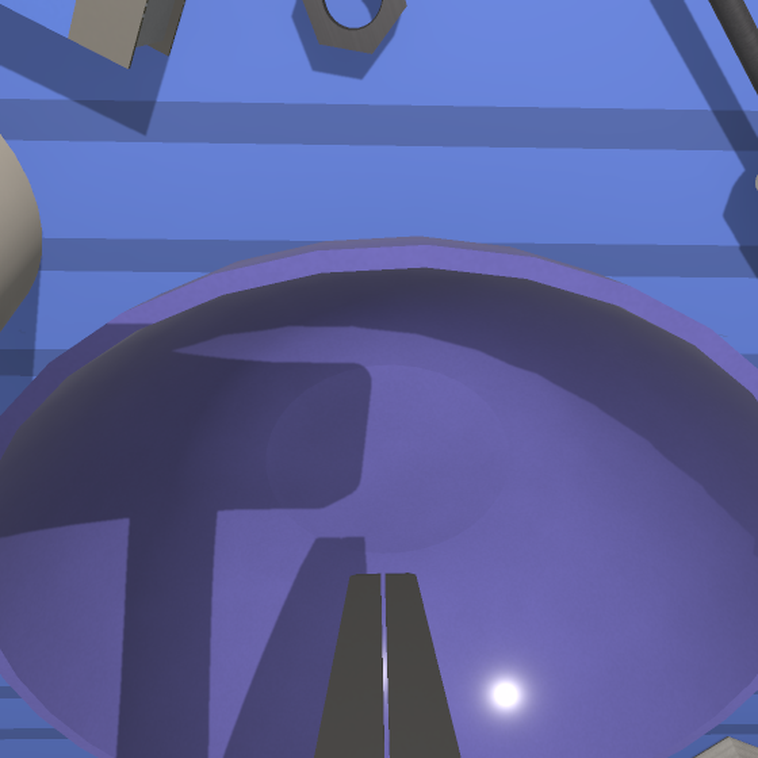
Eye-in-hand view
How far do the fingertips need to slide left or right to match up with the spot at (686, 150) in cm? 6.2 cm to the right
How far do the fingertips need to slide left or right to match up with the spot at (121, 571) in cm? 6.2 cm to the left
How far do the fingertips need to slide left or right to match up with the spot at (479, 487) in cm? 2.7 cm to the right
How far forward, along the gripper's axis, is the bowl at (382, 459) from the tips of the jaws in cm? 4.4 cm
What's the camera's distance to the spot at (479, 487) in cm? 16.6 cm
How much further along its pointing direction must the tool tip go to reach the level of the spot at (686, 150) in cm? 4.8 cm
